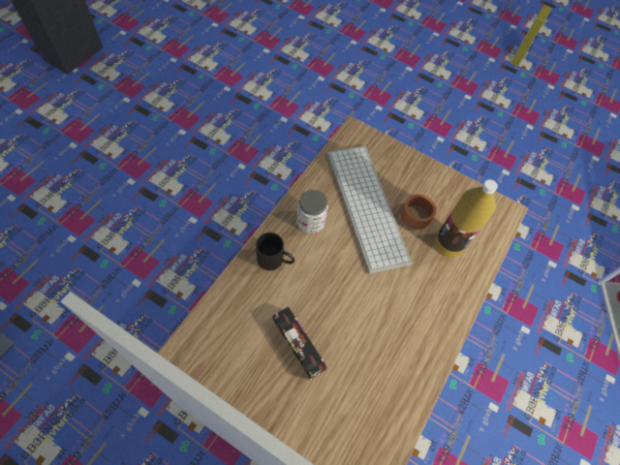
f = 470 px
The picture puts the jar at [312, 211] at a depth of 1.3 meters.
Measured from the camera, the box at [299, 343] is 1.2 meters away.
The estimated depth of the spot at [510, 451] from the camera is 1.7 meters.
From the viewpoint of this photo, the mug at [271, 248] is 1.3 meters away.
